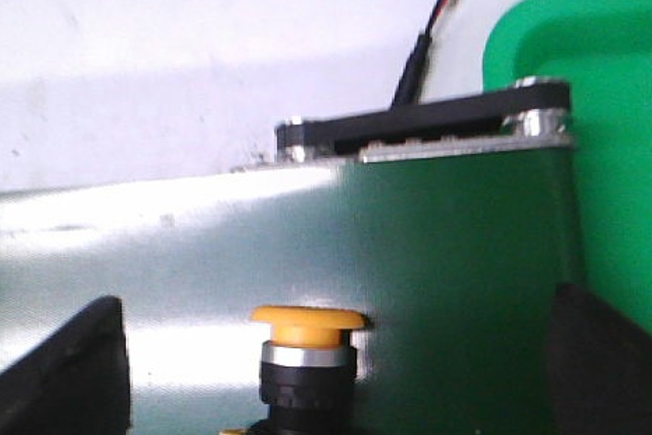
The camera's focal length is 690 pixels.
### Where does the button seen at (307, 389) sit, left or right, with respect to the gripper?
Left.

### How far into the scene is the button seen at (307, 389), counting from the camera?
220mm.

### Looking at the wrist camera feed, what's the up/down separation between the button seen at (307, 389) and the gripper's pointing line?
76mm down.

